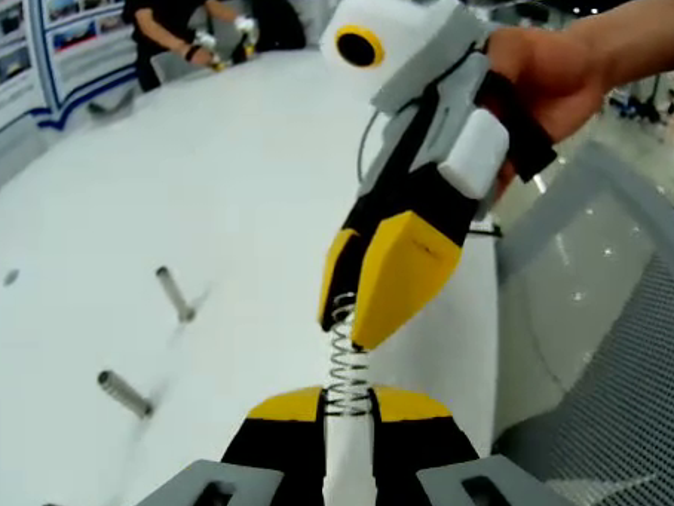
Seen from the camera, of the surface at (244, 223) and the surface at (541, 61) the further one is the surface at (244, 223).
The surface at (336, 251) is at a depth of 14.7 cm.
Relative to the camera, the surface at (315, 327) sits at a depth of 24.8 cm.
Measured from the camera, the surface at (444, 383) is 20.9 cm away.
